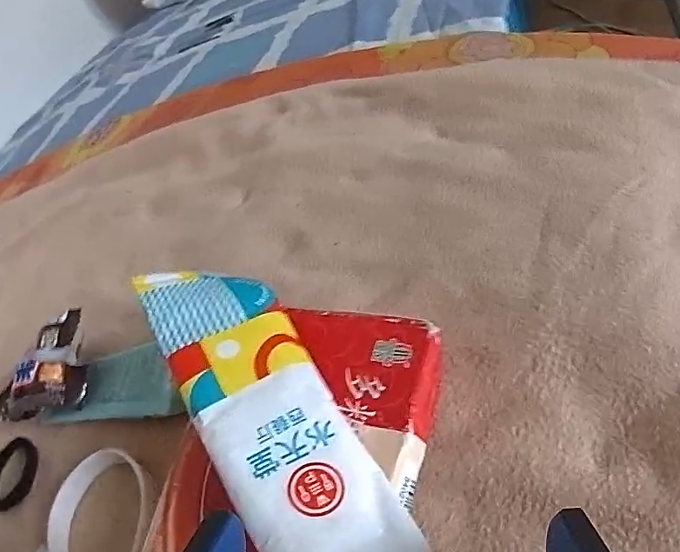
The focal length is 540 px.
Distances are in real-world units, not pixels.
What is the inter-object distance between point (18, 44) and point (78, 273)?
103.0cm

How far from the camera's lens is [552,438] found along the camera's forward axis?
0.480 feet

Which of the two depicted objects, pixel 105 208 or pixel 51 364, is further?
pixel 105 208

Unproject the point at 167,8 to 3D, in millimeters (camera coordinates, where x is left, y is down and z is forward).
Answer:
(420, -659, 1131)

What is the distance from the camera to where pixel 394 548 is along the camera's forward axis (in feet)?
0.38

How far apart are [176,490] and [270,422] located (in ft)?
0.16

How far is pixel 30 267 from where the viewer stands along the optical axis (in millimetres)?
345

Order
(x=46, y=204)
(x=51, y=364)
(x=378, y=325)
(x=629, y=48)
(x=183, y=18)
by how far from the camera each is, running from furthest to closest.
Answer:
(x=183, y=18), (x=46, y=204), (x=629, y=48), (x=51, y=364), (x=378, y=325)

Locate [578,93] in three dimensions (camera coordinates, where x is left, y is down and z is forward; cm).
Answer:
(-12.3, -10.4, 25.7)

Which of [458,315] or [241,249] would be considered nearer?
[458,315]

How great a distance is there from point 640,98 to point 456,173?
114 mm

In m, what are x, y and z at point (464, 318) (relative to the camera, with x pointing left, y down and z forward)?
(-0.044, 0.015, 0.185)

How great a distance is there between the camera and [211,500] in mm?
150

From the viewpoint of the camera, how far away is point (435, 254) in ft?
0.69

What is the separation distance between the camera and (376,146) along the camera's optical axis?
0.28 m

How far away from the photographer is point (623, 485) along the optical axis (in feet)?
0.42

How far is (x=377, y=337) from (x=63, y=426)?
165mm

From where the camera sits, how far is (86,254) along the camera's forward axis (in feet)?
1.05

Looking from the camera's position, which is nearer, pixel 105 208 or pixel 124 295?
pixel 124 295

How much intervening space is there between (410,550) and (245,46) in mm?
620

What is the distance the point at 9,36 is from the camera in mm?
947

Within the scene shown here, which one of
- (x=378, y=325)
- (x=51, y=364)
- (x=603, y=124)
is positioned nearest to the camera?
(x=378, y=325)

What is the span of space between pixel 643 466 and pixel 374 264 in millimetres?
129
